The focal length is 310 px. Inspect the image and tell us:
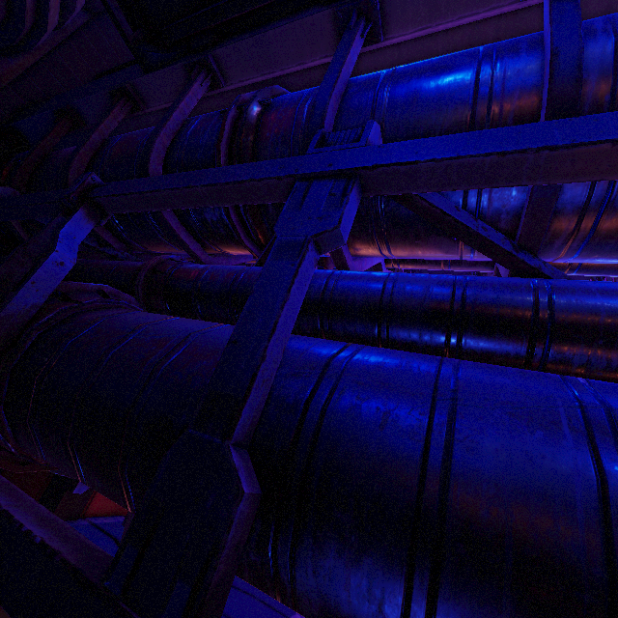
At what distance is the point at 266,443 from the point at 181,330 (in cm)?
108

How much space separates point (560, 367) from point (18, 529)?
284 cm

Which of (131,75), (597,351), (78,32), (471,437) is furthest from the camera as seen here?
(78,32)

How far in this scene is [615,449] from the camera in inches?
38.5

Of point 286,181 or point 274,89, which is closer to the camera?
point 286,181

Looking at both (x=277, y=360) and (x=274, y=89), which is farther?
(x=274, y=89)

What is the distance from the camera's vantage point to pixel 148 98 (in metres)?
4.38

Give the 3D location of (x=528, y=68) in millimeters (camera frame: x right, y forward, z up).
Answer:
(1416, 1992, 1553)

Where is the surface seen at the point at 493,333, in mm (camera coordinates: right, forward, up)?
(1219, 2037, -162)

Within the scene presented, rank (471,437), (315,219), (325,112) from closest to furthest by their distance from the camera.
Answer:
(471,437) → (315,219) → (325,112)

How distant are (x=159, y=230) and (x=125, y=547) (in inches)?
144

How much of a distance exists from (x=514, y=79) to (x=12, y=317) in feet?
12.6

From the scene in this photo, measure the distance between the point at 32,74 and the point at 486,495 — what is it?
9.93 m

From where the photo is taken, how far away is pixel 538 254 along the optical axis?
2.26 meters

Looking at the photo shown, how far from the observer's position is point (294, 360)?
1596mm

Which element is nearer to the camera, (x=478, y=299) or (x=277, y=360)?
(x=277, y=360)

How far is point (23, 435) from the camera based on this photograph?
218cm

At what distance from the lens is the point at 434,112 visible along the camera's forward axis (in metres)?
2.21

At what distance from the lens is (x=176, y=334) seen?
2.01 meters

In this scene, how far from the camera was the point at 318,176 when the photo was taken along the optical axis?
1788 millimetres

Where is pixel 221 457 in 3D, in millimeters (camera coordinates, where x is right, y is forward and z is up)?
(-299, 1057, -507)

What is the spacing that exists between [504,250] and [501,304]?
422 millimetres

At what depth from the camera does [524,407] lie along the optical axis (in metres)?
1.15
